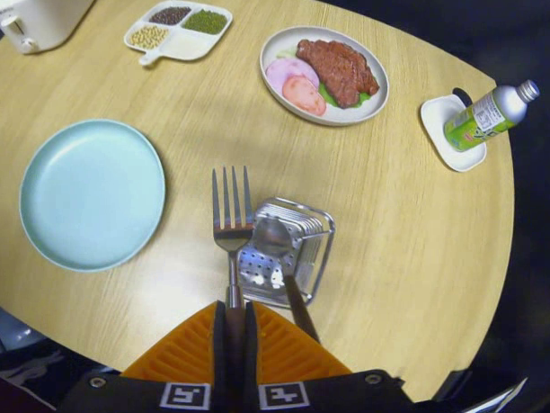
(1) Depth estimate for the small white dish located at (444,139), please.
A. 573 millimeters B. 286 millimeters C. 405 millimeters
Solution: C. 405 millimeters
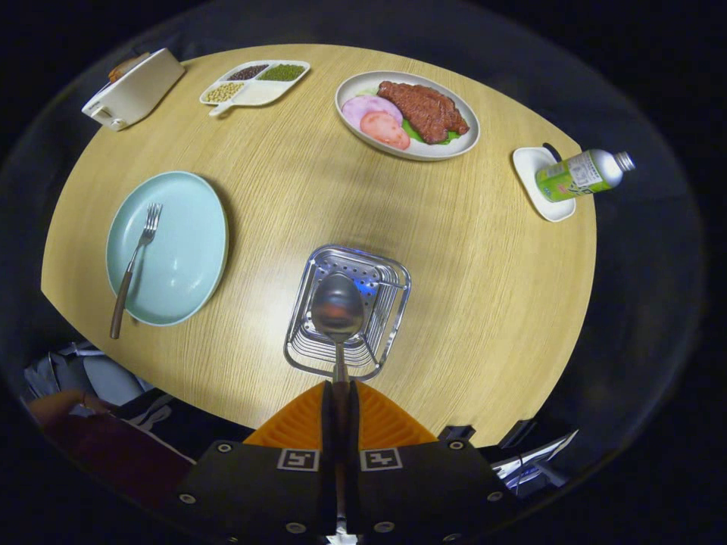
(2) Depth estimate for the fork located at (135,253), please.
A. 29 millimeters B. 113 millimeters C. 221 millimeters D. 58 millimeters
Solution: C. 221 millimeters
